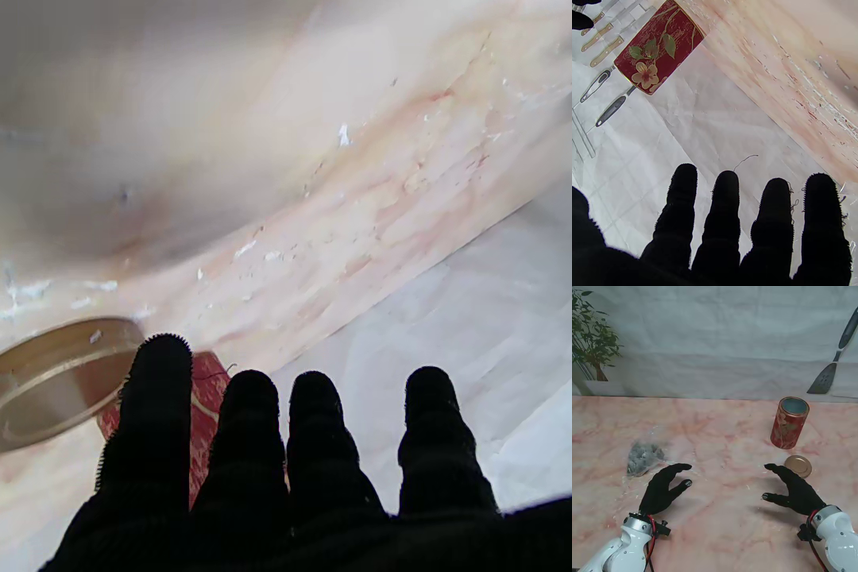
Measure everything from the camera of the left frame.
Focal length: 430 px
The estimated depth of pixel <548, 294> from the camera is 66.0 cm.
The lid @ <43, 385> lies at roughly 19.5 cm from the camera.
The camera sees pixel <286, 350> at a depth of 49.6 cm.
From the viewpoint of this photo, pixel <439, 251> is 58.8 cm away.
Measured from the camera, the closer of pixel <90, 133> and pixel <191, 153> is pixel <90, 133>.
